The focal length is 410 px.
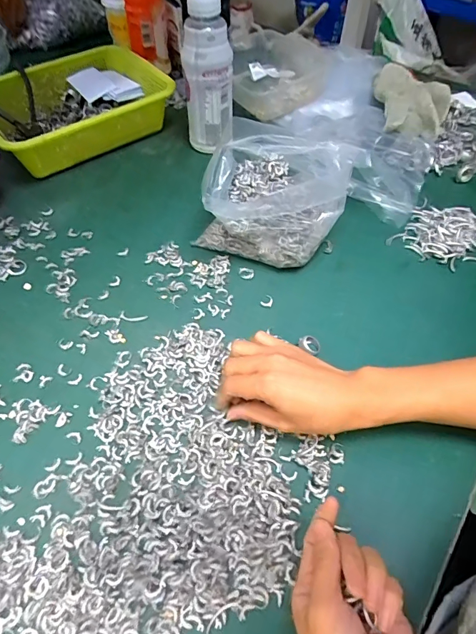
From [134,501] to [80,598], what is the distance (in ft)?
0.23

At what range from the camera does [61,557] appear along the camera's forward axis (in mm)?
318

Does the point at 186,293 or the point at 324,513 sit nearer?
the point at 324,513

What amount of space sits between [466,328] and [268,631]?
345mm

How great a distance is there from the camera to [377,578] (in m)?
0.26

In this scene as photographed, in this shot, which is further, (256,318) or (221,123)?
(221,123)

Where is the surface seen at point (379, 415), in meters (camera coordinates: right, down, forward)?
(0.111, 0.078, 0.329)

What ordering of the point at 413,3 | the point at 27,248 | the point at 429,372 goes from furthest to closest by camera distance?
the point at 413,3
the point at 27,248
the point at 429,372

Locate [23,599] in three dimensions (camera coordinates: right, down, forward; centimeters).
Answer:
(-15.5, 20.4, 30.3)

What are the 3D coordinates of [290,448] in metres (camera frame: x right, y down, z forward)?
(0.046, 0.116, 0.369)

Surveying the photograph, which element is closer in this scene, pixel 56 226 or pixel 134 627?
pixel 134 627

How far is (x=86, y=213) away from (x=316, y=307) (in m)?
0.33

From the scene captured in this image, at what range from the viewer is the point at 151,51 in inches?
28.98

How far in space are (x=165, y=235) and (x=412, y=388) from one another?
347 mm

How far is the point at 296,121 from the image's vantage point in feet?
2.16

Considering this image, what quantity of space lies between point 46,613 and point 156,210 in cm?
44.8

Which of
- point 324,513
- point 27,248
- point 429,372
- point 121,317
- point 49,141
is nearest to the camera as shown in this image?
point 324,513

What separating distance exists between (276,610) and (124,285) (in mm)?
342

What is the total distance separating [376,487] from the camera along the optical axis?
353 millimetres

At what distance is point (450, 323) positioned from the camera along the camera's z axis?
45.5 centimetres

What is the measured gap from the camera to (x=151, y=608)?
0.986 ft

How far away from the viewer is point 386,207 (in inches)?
21.75

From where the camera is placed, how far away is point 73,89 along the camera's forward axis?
662 millimetres
